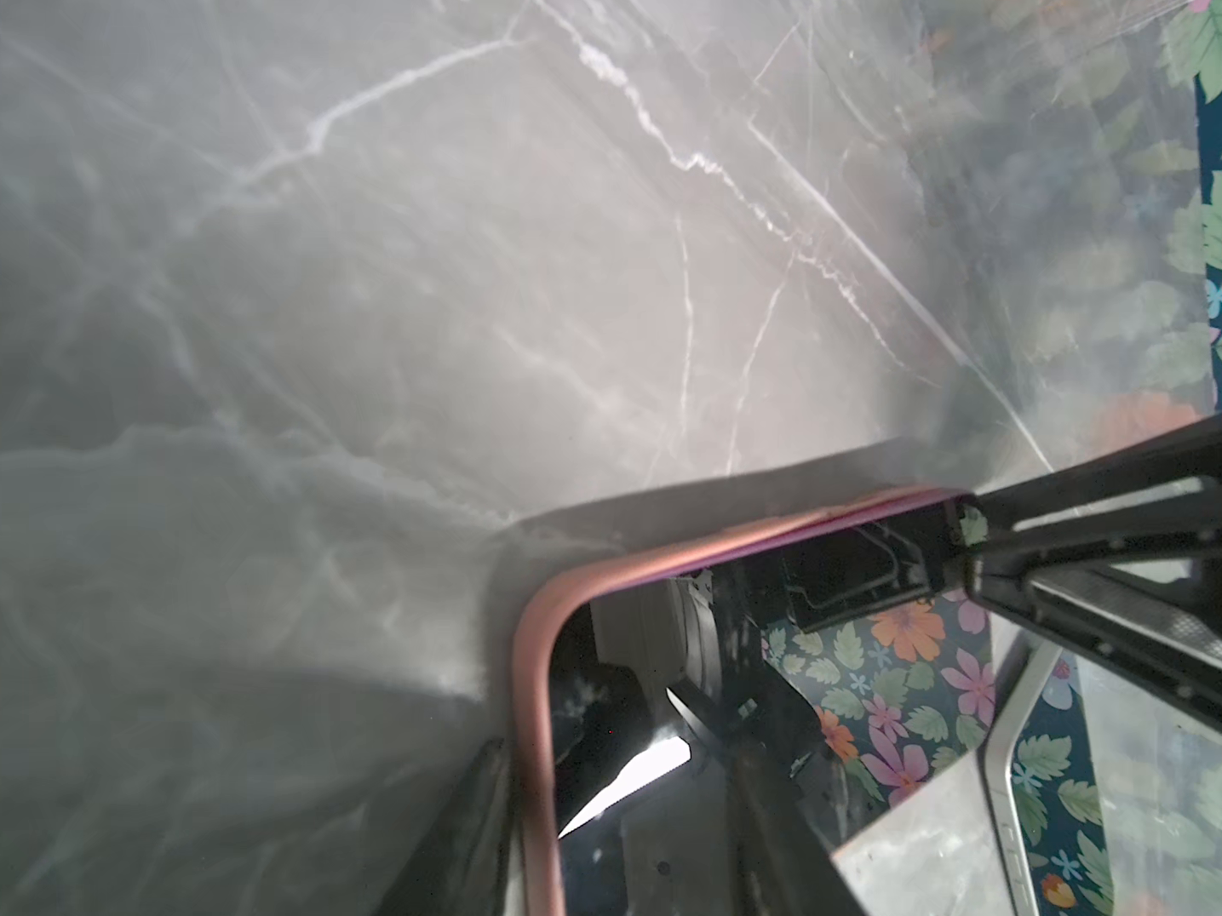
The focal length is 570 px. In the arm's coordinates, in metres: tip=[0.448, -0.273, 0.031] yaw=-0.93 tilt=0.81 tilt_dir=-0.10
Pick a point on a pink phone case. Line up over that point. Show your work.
Pink phone case: pixel (573, 588)
Spot straight below the gripper: (587, 759)
Gap right in the image ≈ -0.003 m
Gap up in the image ≈ 0.029 m
Image right, in the arm's axes = (cos(yaw), sin(yaw)) = (cos(-0.93), sin(-0.93)) = (0.598, -0.802)
Image up, in the arm's axes = (-sin(yaw), cos(yaw)) = (0.802, 0.598)
Move = gap right × image right + gap up × image up = -0.003 × (0.598, -0.802) + 0.029 × (0.802, 0.598) = (0.021, 0.020) m
Target = tip + move = (0.448, -0.273) + (0.021, 0.020) = (0.469, -0.253) m
Distance to move = √(0.021² + 0.020²) = 0.029 m
Lined up before the move (within 0.02 m)? 0.029 ≥ 0.02, so no
